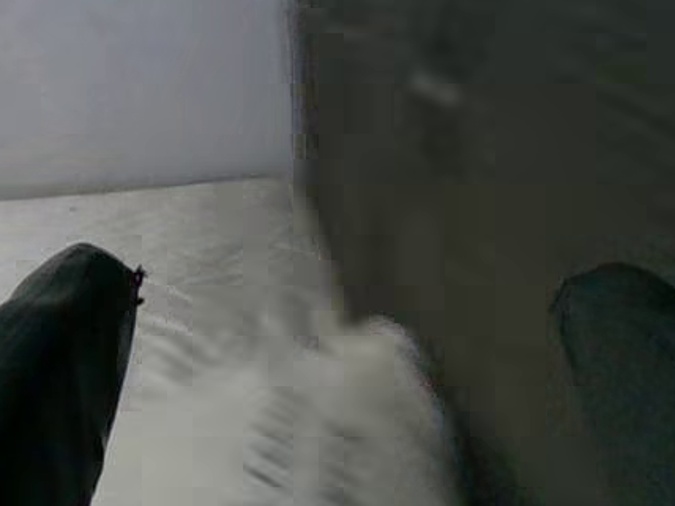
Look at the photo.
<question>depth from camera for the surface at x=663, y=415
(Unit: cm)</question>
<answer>roughly 7.9 cm</answer>
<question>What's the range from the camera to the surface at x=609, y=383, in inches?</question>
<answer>roughly 3.6 in</answer>
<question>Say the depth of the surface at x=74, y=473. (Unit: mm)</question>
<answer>roughly 76 mm</answer>
